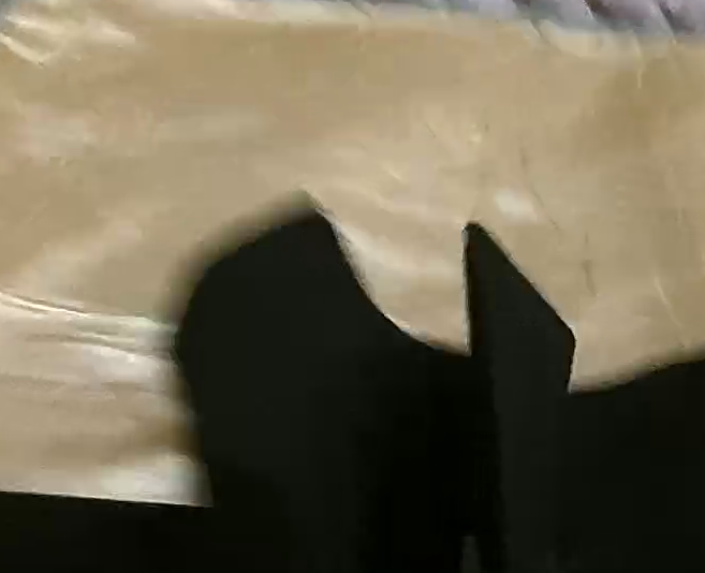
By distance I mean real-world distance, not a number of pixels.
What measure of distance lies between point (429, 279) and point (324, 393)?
6.1 centimetres

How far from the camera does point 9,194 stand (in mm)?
233

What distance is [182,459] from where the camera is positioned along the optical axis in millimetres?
157

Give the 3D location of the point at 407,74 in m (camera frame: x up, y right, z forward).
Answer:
(0.098, 0.022, 0.294)

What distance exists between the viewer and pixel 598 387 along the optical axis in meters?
0.162

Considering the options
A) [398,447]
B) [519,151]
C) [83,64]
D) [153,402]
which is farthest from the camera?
[83,64]

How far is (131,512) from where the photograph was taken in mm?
140

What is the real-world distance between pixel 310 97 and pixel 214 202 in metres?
0.075

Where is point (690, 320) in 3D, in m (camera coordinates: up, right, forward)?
(-0.009, 0.102, 0.181)

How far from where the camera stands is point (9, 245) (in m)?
0.213

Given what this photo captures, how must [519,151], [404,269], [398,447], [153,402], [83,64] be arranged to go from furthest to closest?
1. [83,64]
2. [519,151]
3. [404,269]
4. [153,402]
5. [398,447]

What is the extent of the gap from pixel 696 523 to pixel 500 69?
0.244 meters

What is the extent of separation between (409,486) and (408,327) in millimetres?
61

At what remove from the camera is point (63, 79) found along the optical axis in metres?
0.285

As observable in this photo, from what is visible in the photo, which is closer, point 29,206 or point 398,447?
point 398,447

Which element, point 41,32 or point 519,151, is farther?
point 41,32

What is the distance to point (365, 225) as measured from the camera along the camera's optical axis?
0.722ft

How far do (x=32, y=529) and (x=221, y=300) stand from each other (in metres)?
0.083

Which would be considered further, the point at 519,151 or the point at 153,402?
the point at 519,151

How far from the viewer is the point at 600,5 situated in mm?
351

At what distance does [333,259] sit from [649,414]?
10.2 centimetres

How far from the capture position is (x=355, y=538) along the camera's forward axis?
132mm

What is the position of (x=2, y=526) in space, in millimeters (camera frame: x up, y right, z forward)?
(-53, -89, 138)
